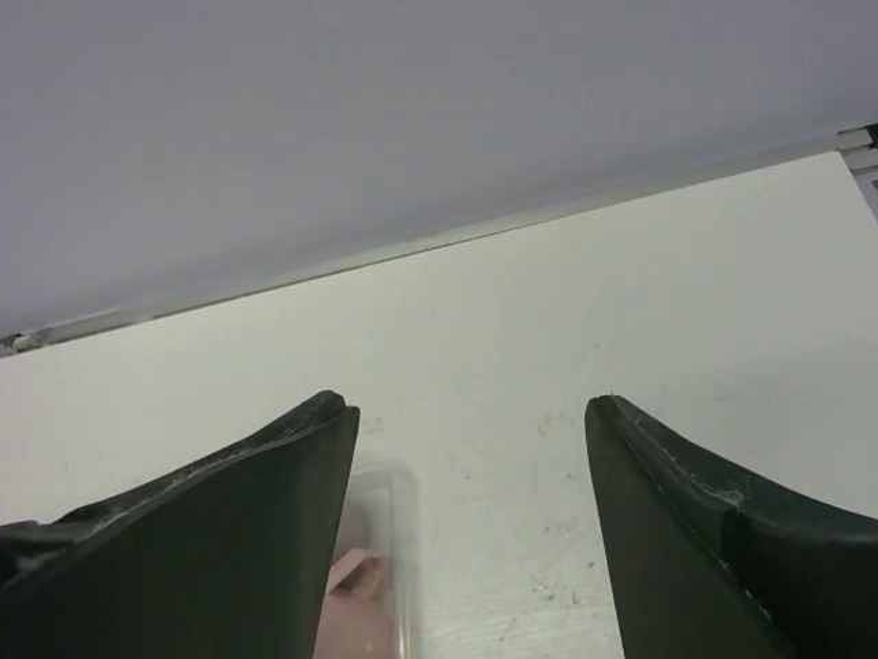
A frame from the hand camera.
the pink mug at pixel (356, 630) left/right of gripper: left
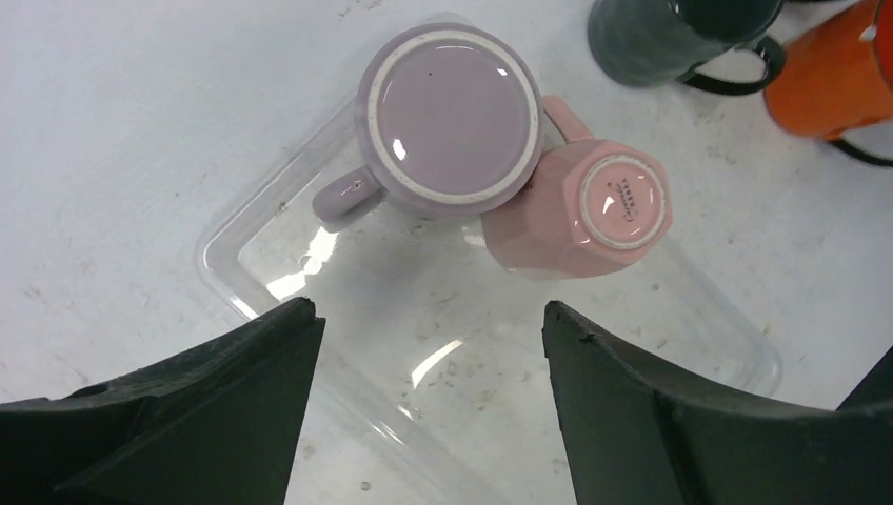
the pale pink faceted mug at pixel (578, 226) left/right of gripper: right
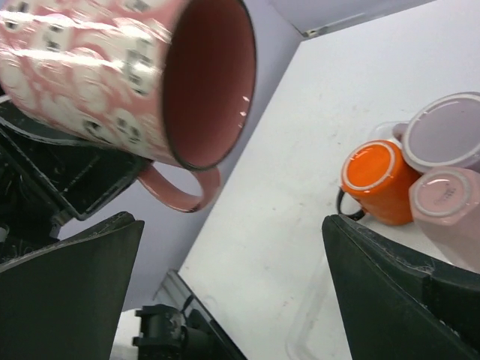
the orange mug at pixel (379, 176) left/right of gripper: right
